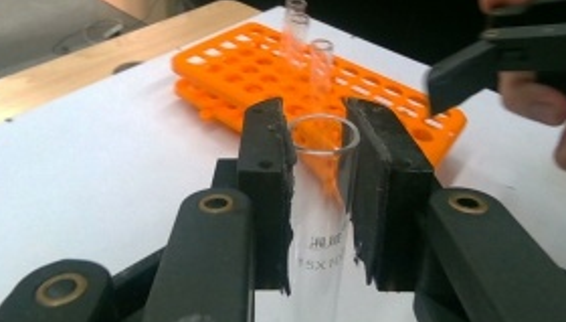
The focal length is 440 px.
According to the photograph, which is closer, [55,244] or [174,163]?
[55,244]

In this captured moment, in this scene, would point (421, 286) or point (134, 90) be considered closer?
point (421, 286)

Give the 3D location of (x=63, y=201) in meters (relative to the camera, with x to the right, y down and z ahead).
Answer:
(-0.160, 0.029, 0.317)

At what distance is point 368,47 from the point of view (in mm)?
549

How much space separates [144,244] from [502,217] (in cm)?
26.6

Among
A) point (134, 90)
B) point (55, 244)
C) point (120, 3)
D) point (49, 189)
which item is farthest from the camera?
point (120, 3)

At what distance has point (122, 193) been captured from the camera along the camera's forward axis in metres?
0.330

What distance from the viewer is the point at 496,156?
417mm

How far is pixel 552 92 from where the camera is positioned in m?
0.216

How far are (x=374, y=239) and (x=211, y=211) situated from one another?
3.3 cm

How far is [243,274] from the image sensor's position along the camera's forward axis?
0.195 feet

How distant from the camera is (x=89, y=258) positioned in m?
0.285

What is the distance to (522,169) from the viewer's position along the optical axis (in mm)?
407

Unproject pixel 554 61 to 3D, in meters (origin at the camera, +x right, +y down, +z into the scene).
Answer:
(0.121, -0.044, 0.195)

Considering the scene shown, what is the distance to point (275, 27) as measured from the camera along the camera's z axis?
572mm

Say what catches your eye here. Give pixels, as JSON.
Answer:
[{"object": "clear test tube", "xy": [318, 221]}]

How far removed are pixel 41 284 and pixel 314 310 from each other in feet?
0.244

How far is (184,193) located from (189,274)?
286mm
